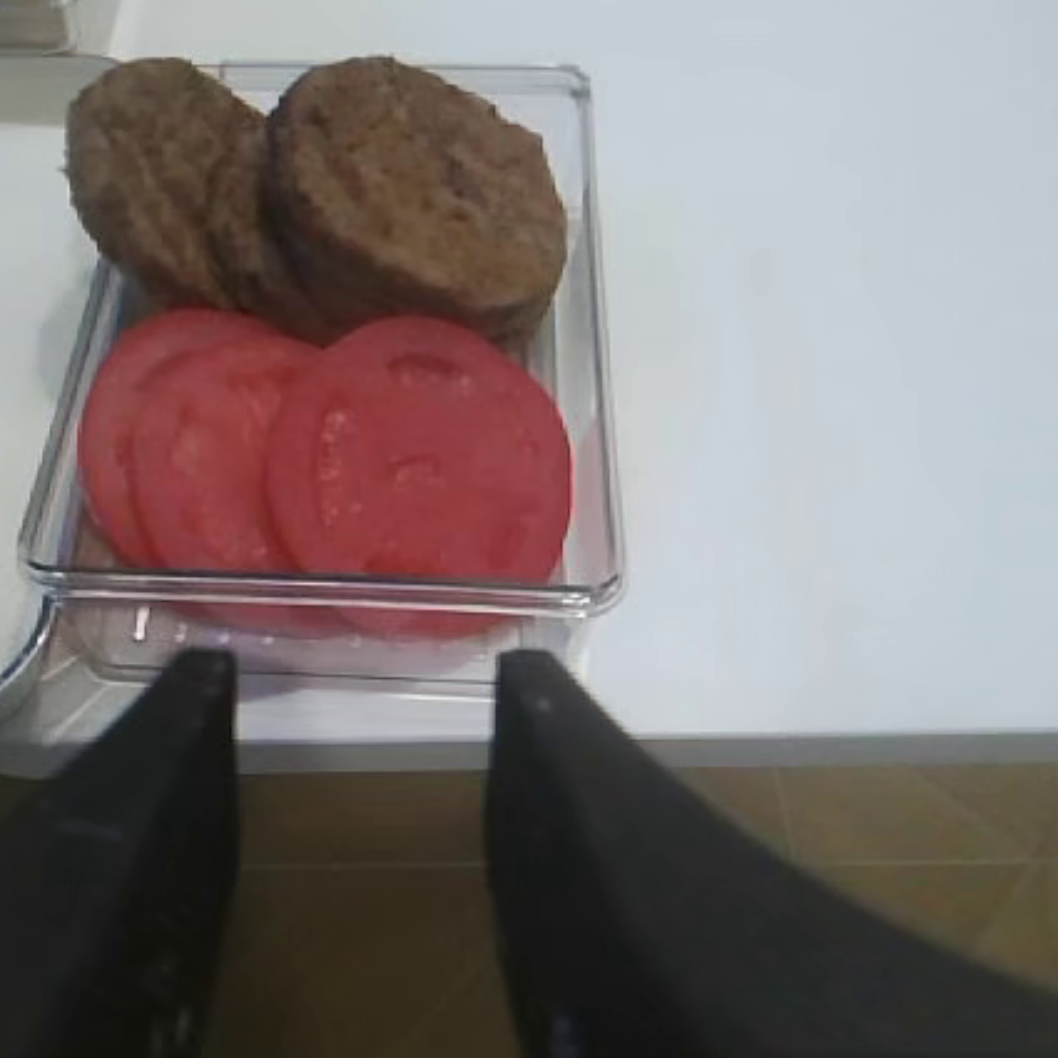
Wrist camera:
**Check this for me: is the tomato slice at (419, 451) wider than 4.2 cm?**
yep

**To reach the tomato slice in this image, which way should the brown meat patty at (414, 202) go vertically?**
down

